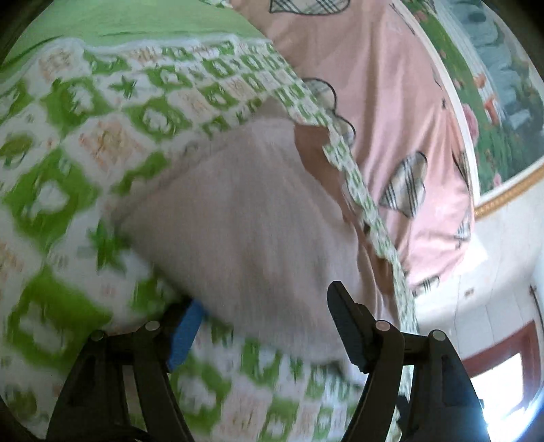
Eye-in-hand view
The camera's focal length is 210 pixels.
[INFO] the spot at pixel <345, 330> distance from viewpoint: 84 millimeters
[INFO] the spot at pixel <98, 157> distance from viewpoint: 81 millimeters
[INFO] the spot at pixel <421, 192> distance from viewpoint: 509 millimeters
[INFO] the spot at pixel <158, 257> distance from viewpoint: 93 millimeters
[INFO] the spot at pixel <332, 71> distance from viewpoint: 373 millimeters
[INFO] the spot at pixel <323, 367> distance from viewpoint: 168 millimeters
